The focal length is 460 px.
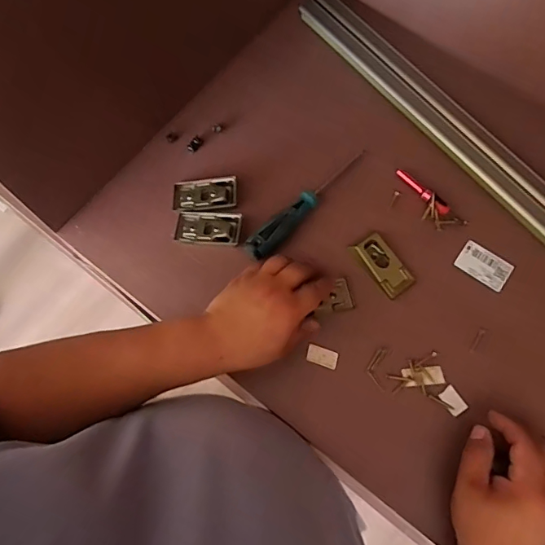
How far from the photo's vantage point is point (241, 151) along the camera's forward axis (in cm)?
63.7

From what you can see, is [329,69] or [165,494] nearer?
[165,494]

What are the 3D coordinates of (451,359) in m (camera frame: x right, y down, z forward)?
(0.199, 0.097, 0.519)

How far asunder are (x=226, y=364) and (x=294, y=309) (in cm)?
8.8

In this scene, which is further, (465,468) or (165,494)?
(465,468)

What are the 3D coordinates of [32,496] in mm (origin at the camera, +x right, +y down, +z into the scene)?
(-131, 122, 250)

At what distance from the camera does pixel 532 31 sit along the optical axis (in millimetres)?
659

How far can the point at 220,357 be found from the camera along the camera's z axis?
442 millimetres

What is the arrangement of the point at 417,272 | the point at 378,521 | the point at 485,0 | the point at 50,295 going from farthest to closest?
the point at 50,295
the point at 378,521
the point at 485,0
the point at 417,272

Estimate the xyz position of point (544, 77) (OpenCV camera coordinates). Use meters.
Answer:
(0.395, -0.284, 0.673)

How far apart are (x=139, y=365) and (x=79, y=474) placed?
14.2 centimetres

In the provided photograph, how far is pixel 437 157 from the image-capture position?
607 mm

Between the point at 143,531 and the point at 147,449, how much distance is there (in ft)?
0.274

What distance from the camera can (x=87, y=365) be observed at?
0.401 m

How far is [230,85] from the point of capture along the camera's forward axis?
0.646 meters

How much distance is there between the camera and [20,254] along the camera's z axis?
5.247ft

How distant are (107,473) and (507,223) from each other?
512 millimetres

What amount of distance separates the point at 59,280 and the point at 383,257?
1.341 meters

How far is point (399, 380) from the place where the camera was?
0.513m

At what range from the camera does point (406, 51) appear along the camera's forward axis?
0.726 meters

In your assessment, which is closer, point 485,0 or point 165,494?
point 165,494

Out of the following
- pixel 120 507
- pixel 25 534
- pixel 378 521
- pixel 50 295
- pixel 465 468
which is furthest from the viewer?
pixel 50 295

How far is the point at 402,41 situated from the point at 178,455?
0.690 m
